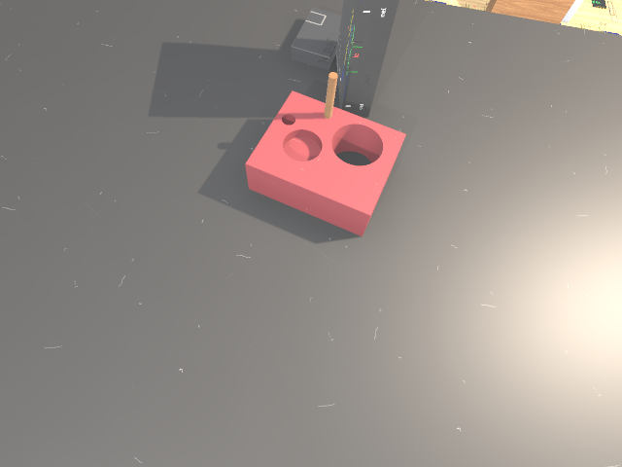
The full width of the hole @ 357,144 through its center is 5.2 cm.
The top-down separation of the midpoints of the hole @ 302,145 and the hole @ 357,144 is 5.5 cm.
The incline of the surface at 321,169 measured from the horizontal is 0°.
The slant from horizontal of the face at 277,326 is 0°.
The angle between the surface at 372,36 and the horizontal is 90°.
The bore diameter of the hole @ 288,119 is 1.4 cm.
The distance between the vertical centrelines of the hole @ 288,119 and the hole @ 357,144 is 7.4 cm.
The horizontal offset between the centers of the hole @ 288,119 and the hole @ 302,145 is 3.5 cm.
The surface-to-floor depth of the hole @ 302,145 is 1.1 cm.
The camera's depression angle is 64°.
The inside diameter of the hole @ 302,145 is 3.9 cm.
